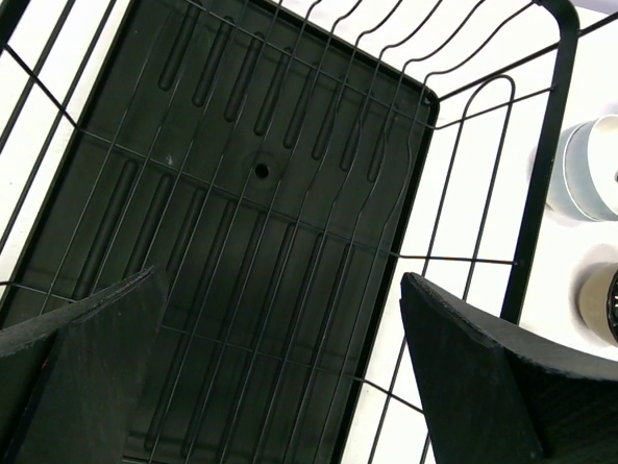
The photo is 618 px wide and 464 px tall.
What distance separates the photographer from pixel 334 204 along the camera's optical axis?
39.4cm

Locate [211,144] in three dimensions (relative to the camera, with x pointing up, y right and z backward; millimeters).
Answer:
(77, -86, -356)

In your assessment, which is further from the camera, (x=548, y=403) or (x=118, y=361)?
(x=118, y=361)

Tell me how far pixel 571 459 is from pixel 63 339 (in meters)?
0.094

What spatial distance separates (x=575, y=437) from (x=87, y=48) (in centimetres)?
38.1

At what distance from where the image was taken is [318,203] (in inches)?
15.40

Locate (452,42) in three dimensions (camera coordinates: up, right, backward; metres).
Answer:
(0.229, 0.174, -0.493)

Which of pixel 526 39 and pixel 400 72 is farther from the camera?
pixel 526 39

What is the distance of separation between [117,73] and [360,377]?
34.3 centimetres

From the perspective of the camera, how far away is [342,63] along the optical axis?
402mm

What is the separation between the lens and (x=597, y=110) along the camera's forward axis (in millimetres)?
576

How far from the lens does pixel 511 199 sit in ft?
1.674

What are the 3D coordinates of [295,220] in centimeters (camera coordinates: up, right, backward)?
(1.1, -1.3, -38.2)

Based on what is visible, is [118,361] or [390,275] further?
[390,275]

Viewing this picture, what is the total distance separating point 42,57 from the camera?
0.743 ft

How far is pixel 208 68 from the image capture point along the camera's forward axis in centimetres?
35.6

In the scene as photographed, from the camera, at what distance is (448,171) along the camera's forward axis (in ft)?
1.446

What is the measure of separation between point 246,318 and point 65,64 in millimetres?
254

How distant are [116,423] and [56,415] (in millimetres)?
32

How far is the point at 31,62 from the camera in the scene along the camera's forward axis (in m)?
0.313

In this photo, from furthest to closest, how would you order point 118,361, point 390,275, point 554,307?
point 554,307 → point 390,275 → point 118,361

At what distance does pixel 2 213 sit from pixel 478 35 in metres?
0.541

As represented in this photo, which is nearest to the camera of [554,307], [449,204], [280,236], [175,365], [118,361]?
[118,361]
